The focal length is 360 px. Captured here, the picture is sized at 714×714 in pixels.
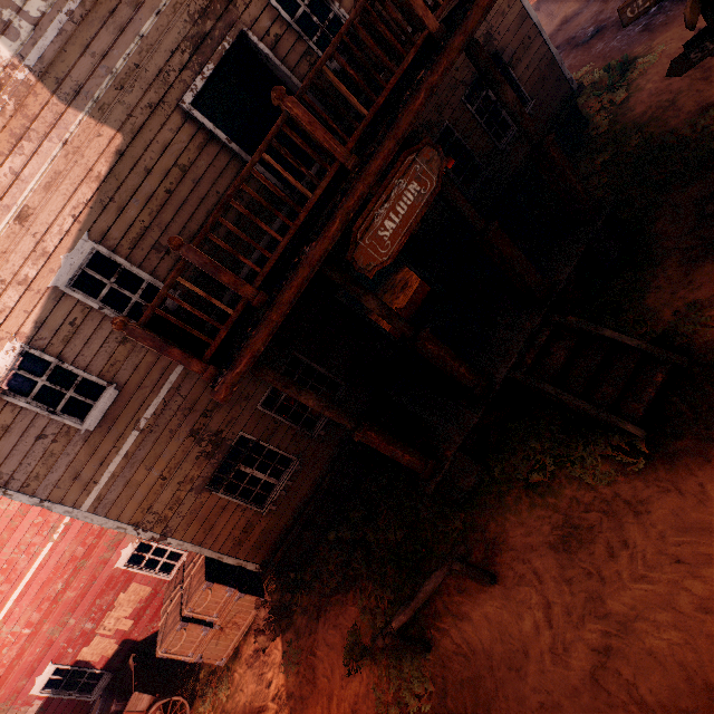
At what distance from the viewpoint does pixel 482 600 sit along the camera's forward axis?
17.4 ft

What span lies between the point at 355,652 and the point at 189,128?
9602 mm

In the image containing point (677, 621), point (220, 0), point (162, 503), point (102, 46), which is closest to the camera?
point (677, 621)

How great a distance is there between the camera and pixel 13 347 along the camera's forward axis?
5.75 m

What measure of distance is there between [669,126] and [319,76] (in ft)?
23.6

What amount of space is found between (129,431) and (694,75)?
13571mm

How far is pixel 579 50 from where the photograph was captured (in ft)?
39.8

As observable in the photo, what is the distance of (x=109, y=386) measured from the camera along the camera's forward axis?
6359 millimetres

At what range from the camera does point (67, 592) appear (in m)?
9.52

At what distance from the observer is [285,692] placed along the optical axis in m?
7.30

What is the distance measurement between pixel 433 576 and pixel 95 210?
773cm

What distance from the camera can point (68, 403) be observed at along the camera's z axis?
783cm

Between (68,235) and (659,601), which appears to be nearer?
(659,601)

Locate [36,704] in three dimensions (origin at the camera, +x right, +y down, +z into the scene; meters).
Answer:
(-8.79, 9.53, 9.79)

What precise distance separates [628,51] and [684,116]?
4.57 metres

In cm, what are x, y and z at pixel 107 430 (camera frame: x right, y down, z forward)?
(-455, 133, 651)

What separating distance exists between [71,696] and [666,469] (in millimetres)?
15501

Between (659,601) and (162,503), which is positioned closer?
(659,601)

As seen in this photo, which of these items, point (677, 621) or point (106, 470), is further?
point (106, 470)

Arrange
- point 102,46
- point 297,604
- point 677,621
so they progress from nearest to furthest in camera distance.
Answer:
point 677,621 → point 102,46 → point 297,604

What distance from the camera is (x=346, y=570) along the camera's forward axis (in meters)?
7.72

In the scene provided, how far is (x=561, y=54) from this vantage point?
1305cm

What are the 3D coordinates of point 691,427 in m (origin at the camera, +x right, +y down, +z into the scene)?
(4.22, 0.89, 4.50)
